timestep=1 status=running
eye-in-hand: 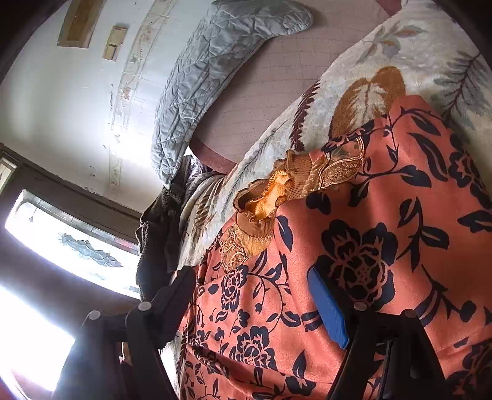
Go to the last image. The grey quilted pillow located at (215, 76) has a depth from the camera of 30.9 cm.
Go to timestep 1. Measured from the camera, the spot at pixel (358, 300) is 10.4 cm away.
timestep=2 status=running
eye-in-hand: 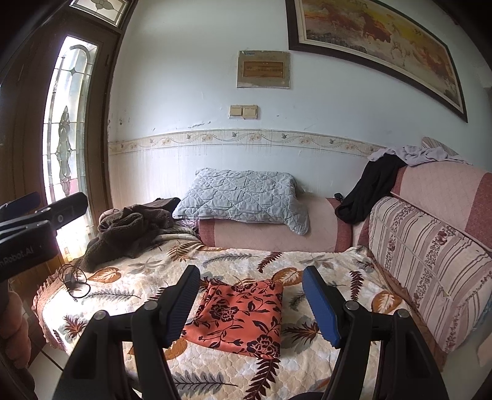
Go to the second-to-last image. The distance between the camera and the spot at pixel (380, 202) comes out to 11.6 cm.
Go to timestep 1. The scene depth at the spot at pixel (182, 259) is 56.1 cm.
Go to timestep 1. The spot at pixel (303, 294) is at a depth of 12.5 cm.
